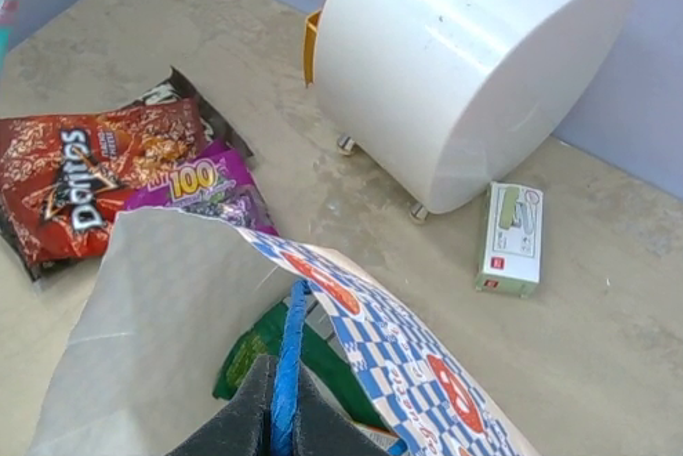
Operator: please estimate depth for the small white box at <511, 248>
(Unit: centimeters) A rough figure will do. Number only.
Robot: 54
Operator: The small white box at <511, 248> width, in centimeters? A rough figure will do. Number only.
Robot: 6
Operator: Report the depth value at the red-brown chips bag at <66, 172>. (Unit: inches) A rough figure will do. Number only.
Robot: 23
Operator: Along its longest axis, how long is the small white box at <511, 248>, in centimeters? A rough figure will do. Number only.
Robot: 12
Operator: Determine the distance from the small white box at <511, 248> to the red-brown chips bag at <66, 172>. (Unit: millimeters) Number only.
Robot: 474
